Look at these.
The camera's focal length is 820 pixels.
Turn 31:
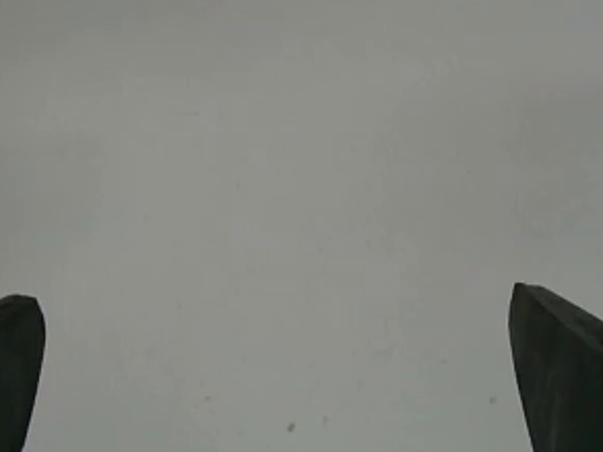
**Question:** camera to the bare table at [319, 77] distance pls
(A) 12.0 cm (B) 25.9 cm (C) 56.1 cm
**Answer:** (C)

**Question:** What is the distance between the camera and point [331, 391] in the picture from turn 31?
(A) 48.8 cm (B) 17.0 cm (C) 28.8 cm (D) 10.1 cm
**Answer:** (A)

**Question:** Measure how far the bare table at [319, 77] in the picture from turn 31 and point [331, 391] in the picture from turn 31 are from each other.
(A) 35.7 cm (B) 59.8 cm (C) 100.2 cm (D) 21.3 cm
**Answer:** (D)

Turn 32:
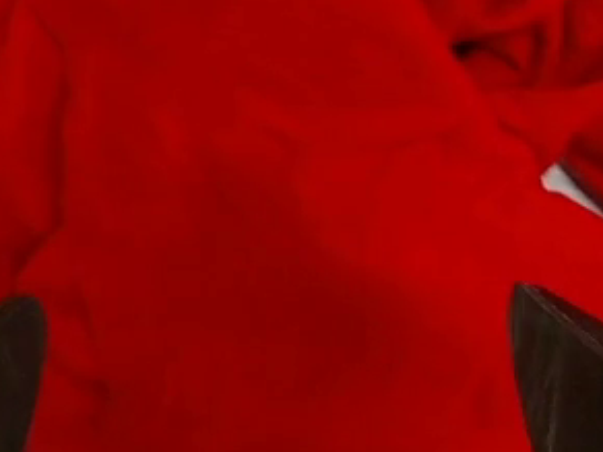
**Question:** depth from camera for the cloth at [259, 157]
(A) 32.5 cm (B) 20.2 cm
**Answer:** (B)

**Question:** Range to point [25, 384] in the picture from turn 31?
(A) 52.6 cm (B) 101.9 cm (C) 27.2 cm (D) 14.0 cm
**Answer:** (D)

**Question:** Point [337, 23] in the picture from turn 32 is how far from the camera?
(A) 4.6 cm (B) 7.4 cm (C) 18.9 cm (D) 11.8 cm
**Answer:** (C)

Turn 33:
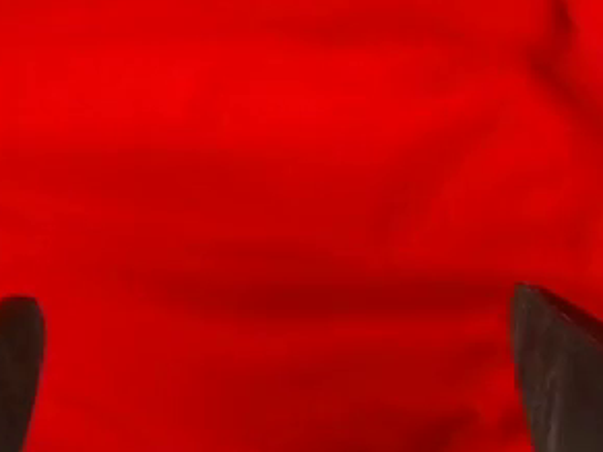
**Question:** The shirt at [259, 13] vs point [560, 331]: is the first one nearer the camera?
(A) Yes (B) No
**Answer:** (B)

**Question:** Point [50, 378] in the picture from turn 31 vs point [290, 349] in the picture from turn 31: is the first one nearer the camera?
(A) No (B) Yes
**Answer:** (A)

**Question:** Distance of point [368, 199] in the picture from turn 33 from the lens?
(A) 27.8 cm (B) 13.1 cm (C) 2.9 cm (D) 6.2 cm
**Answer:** (A)

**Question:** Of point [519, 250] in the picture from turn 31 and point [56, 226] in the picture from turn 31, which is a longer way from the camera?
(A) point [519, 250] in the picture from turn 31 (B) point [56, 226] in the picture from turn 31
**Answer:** (B)

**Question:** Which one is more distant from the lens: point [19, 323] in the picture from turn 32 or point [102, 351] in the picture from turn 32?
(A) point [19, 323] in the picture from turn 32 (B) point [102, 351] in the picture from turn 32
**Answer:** (B)

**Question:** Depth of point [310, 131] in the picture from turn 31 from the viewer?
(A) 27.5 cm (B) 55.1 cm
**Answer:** (B)

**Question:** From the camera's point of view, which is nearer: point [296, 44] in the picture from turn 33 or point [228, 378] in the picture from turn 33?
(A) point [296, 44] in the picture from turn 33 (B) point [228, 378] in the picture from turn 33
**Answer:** (A)

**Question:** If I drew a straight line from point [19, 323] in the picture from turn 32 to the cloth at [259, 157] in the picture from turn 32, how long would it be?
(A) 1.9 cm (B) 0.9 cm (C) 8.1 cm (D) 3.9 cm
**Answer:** (C)

